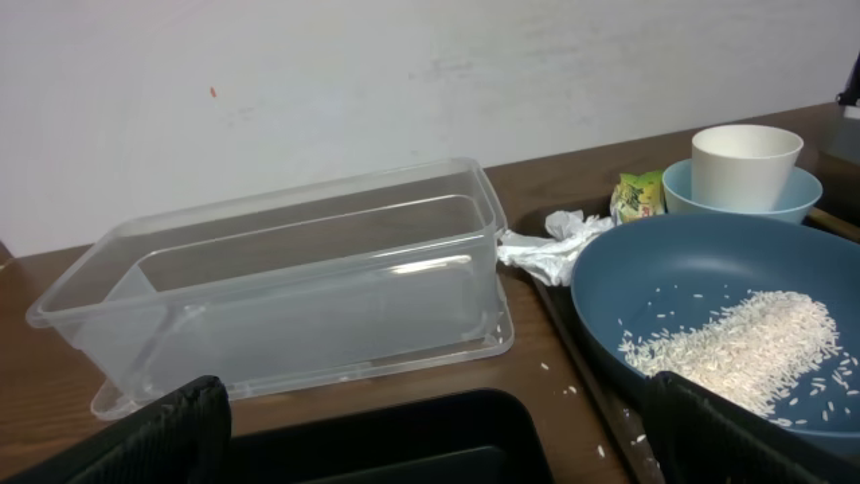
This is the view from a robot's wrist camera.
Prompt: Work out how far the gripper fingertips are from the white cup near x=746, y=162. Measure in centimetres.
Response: 35.1 cm

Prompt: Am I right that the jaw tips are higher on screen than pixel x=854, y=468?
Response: yes

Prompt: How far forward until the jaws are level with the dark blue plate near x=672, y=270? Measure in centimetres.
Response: 23.2 cm

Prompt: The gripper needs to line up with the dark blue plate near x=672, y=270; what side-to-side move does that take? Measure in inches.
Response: 7.6 in right

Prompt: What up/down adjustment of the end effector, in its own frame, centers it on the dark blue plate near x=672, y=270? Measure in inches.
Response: 4.0 in down

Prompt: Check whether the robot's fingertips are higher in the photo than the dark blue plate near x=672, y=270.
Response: no

